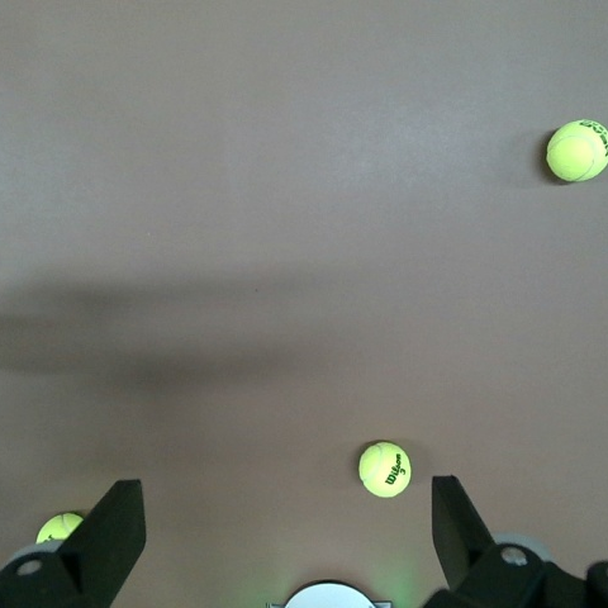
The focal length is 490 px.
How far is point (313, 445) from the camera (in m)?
0.677
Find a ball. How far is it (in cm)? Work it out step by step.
Location: (580, 146)
Opposite edges: (566, 124), (592, 176)
Span in pixels = √((592 − 566)² + (176 − 124)²) = 58 px
Actual span ≈ 6.4 cm
Depth = focal length × actual span ÷ span in pixels = 490 × 6.4 ÷ 58 = 54.1 cm
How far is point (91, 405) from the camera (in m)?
0.674
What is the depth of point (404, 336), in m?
0.638
